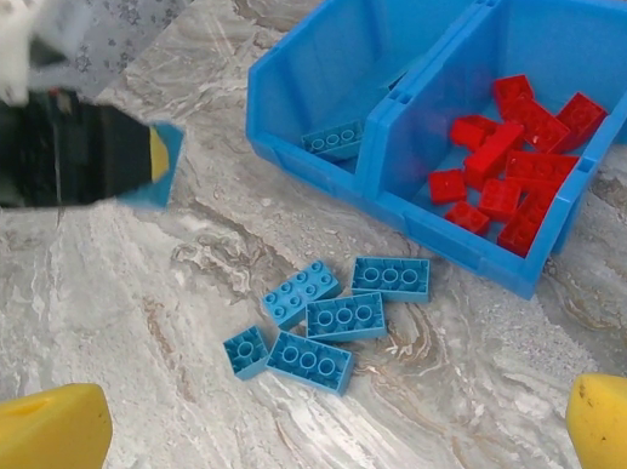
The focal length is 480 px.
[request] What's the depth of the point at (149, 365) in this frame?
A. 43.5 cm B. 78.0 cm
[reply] A
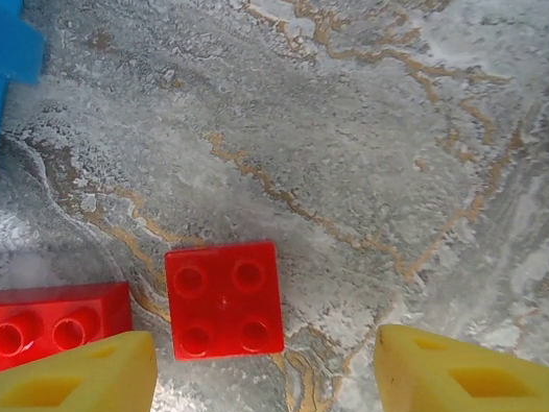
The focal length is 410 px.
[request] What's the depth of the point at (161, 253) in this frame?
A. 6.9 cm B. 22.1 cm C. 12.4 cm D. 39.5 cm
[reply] C
